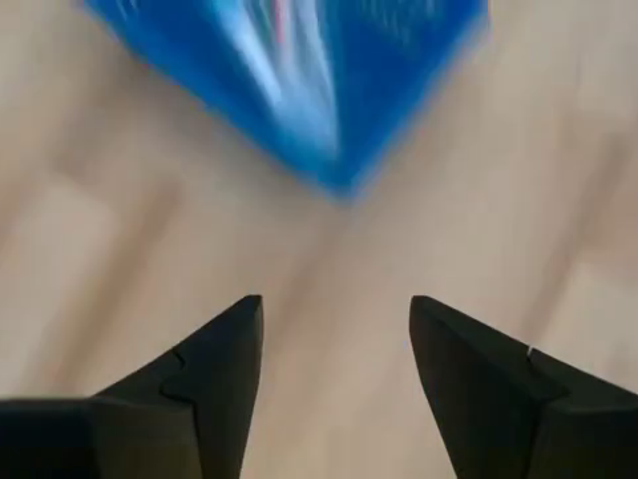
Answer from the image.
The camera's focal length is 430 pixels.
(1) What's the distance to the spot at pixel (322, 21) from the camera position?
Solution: 18.4cm.
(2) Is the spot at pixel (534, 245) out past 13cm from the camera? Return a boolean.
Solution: True
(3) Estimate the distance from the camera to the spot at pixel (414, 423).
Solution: 23.3cm.
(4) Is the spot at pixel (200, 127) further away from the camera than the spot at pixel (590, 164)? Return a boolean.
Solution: False
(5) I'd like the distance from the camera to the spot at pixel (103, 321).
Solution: 20.8cm.
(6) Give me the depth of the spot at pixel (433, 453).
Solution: 23.3cm.
